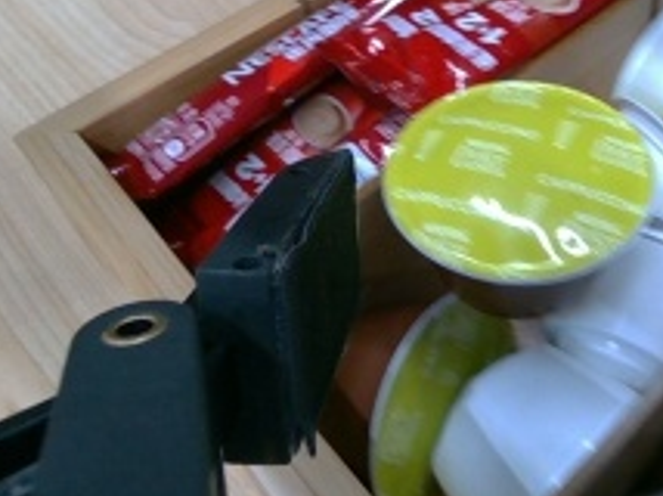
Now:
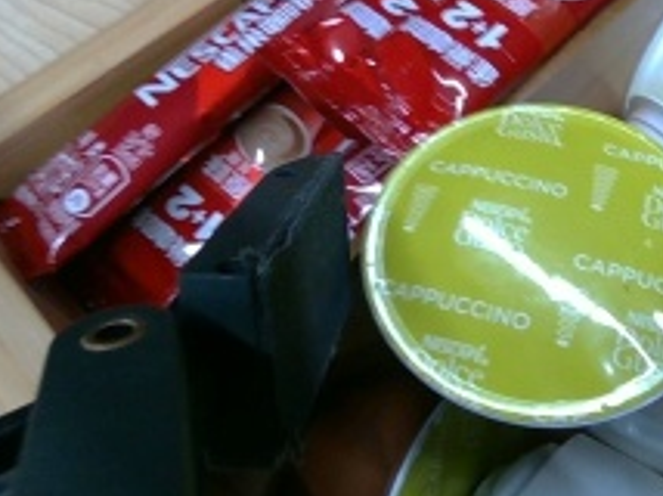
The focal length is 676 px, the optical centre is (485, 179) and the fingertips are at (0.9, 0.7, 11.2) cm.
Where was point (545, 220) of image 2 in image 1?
[519, 152]
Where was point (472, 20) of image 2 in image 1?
[478, 24]
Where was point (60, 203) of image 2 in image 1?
[161, 149]
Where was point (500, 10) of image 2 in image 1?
[501, 19]
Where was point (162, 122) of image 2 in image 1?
[241, 95]
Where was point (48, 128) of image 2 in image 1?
[155, 99]
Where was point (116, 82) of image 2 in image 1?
[207, 68]
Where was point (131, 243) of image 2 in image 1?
[207, 195]
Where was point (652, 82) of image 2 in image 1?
[630, 87]
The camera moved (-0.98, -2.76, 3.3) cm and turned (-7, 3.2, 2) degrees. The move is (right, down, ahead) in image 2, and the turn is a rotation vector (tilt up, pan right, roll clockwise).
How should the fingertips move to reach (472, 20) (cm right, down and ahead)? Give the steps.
In image 1: (478, 24)
Lens distortion: small
Corrected for the turn = (478, 24) rotated by (7, -3.2, -2) degrees = (432, -65)
Parallax in y = -65 − 20 = -85 px
Pixels from centre = -65 − 179 = -244 px
Depth = (focal length × move down − pixels from centre × move ahead) ÷ parallax = (676 × (-2.76) − (-244) × 3.3) ÷ (-85) = (-1865.76 − (-805.2)) ÷ (-85) = -1060.56 ÷ (-85) = 12.5 cm
Right of the camera = (x − centre x) × depth ÷ focal length = (472 − 485) × 12.5 ÷ 676 = -0.2 cm
Down from the camera = (y − centre y) × depth ÷ focal length = (20 − 179) × 12.5 ÷ 676 = -2.9 cm
Offset = (right, down, depth) − fingertips = (-0.2, -2.9, 12.5) − (0.9, 0.7, 11.2) = (-1.1, -3.6, 1.3) cm
Would closing now pinch that exact spot? no
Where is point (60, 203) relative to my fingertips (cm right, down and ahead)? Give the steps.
In image 1: (161, 149)
Lens distortion: small
Corrected for the turn = (161, 149) rotated by (7, -3.2, -2) degrees = (107, 76)
Parallax in y = 76 − 203 = -127 px
Pixels from centre = 76 − 179 = -103 px
Depth = (focal length × move down − pixels from centre × move ahead) ÷ parallax = (676 × (-2.76) − (-103) × 3.3) ÷ (-127) = (-1865.76 − (-339.9)) ÷ (-127) = -1525.86 ÷ (-127) = 12.0 cm
Right of the camera = (x − centre x) × depth ÷ focal length = (60 − 485) × 12.0 ÷ 676 = -7.5 cm
Down from the camera = (y − centre y) × depth ÷ focal length = (203 − 179) × 12.0 ÷ 676 = 0.4 cm
Offset = (right, down, depth) − fingertips = (-7.5, 0.4, 12.0) − (0.9, 0.7, 11.2) = (-8.4, -0.3, 0.8) cm
Would closing now pinch that exact spot? no
